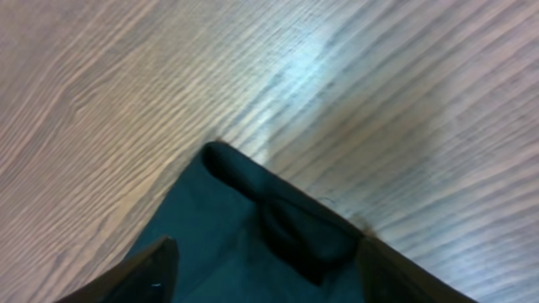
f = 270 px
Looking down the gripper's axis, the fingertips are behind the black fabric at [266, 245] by 3.3 in.
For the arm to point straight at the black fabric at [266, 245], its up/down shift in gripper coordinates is 3.0 in down.
